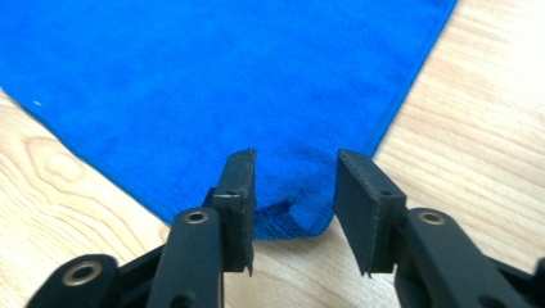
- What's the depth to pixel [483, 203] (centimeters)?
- Approximately 12.7cm.
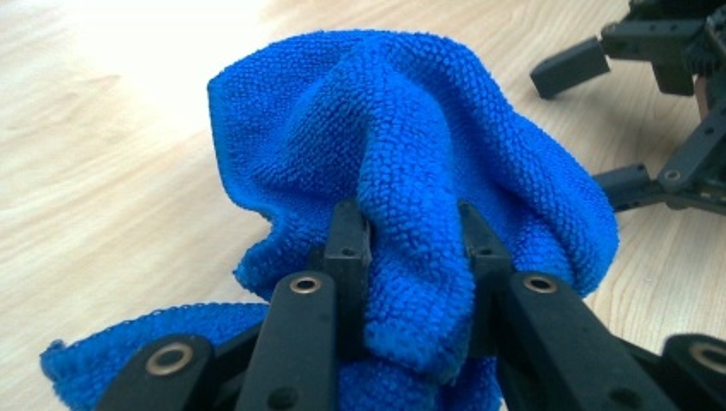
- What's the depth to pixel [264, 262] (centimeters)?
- Approximately 10.8cm.
